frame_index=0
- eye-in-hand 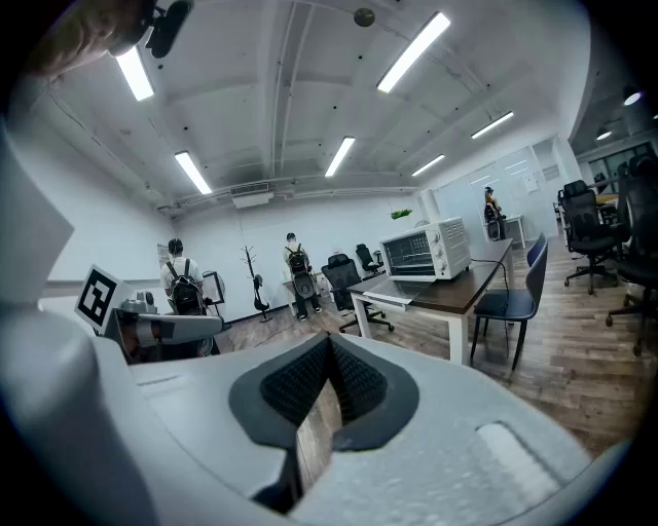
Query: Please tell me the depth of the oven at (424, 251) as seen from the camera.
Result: 0.69 metres
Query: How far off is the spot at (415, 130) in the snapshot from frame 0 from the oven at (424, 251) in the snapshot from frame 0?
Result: 4.65 metres
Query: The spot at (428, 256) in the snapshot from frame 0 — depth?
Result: 0.68 metres
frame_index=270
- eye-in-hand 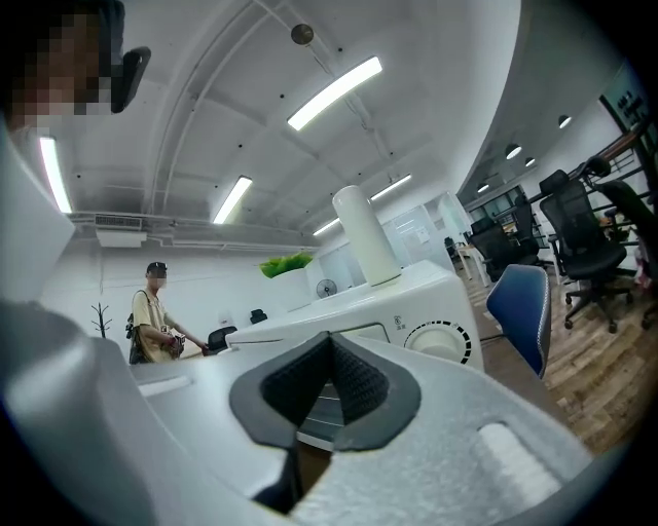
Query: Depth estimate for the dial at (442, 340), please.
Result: 0.10 metres
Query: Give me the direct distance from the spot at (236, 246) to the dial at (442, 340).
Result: 4.11 metres
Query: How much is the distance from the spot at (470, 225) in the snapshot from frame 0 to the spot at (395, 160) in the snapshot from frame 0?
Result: 3.24 metres
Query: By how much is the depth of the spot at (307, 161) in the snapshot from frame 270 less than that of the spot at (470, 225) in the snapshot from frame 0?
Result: 0.62 metres
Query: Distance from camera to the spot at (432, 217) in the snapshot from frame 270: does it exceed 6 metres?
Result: no
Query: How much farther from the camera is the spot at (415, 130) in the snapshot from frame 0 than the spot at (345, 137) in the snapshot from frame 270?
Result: 0.42 metres
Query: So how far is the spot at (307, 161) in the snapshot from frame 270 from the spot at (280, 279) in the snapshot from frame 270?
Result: 3.52 metres
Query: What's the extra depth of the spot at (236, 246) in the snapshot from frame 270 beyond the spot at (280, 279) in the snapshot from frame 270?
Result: 3.08 metres
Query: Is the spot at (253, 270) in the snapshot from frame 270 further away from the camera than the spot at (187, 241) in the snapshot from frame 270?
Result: yes
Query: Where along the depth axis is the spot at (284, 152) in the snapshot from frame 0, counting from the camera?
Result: 2.94 metres
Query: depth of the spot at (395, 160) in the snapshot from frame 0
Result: 4.59 metres
